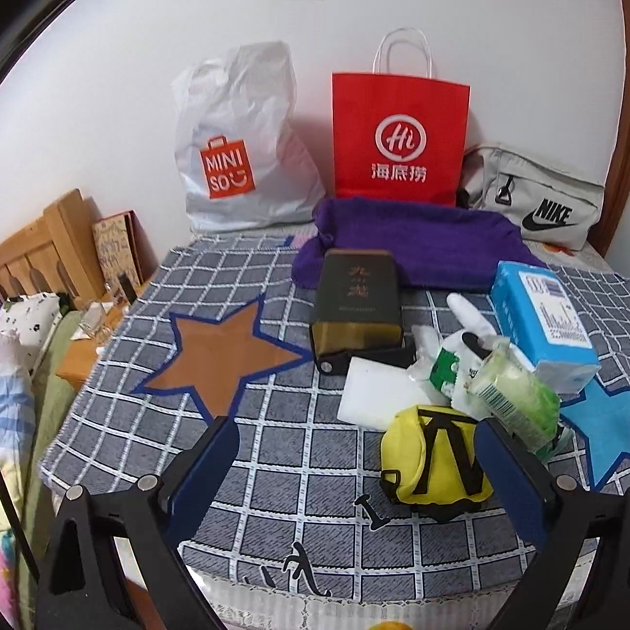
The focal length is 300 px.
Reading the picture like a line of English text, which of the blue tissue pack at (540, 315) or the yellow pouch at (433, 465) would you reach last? The blue tissue pack
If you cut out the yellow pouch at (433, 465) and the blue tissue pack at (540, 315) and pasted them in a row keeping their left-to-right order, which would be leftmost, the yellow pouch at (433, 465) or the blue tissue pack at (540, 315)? The yellow pouch
